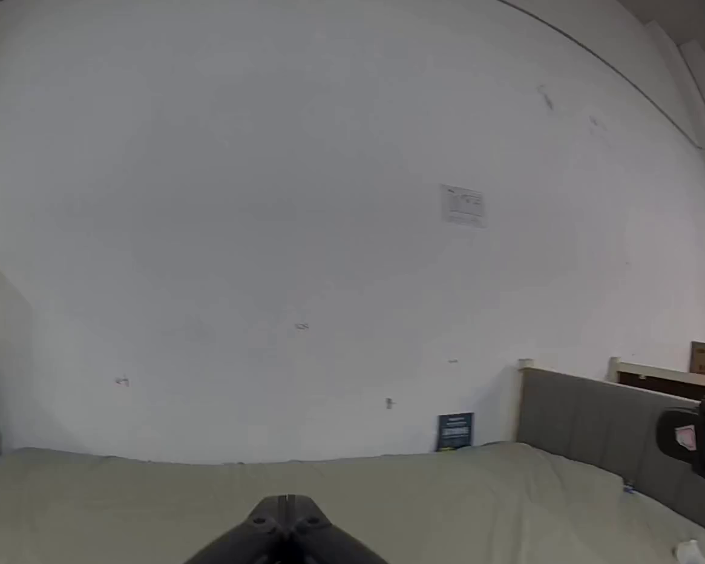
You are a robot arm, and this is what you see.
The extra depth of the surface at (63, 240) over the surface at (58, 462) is 286 mm.
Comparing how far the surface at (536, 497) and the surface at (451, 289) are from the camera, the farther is the surface at (451, 289).
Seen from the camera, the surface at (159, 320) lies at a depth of 1057 mm.
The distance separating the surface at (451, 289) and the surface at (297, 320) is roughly 605 mm.
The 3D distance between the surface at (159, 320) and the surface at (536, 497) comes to 1328 mm.
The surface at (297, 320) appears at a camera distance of 1168 mm.
